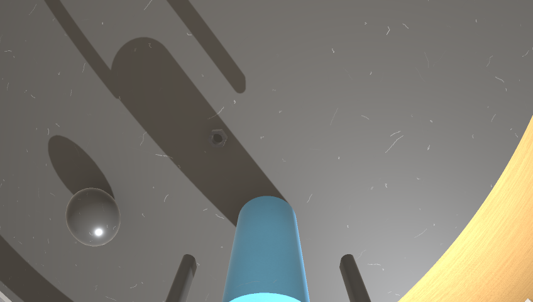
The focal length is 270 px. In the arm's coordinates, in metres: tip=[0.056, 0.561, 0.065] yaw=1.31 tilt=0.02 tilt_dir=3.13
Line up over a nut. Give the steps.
Nut: at (214, 142)
Where the gripper would land: (268, 200)
Error right in the picture ≈ -0.031 m
Error up in the picture ≈ 0.039 m
Picture right, in the arm's axes = (cos(yaw), sin(yaw)) = (cos(1.31), sin(1.31)) = (0.258, 0.966)
Picture up, in the arm's axes = (-sin(yaw), cos(yaw)) = (-0.966, 0.258)
Move = error right × picture right + error up × picture up = -0.031 × (0.258, 0.966) + 0.039 × (-0.966, 0.258) = (-0.046, -0.020) m
Goal = tip + move = (0.056, 0.561) + (-0.046, -0.020) = (0.010, 0.541) m
Length of the move = √((-0.046)² + (-0.020)²) = 0.050 m
Lined up already (within 0.02 m)? 0.050 ≥ 0.02, so no
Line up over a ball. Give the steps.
Ball: at (93, 217)
Where the gripper would land: (268, 200)
Error right in the picture ≈ -0.106 m
Error up in the picture ≈ 0.002 m
Picture right, in the arm's axes = (cos(yaw), sin(yaw)) = (cos(1.31), sin(1.31)) = (0.258, 0.966)
Picture up, in the arm's axes = (-sin(yaw), cos(yaw)) = (-0.966, 0.258)
Move = error right × picture right + error up × picture up = -0.106 × (0.258, 0.966) + 0.002 × (-0.966, 0.258) = (-0.029, -0.102) m
Goal = tip + move = (0.056, 0.561) + (-0.029, -0.102) = (0.027, 0.459) m
Length of the move = √((-0.029)² + (-0.102)²) = 0.106 m
Lined up already (within 0.02 m)? 0.106 ≥ 0.02, so no
